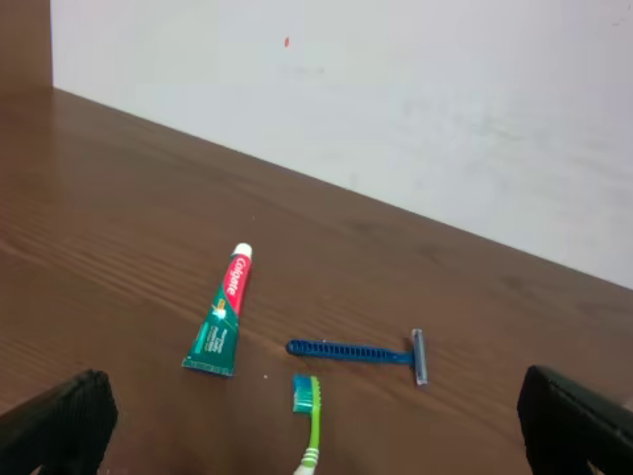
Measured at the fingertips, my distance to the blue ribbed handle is 25 centimeters.
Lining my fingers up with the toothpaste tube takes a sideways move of 7 centimeters left.
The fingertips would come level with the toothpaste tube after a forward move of 16 centimeters.
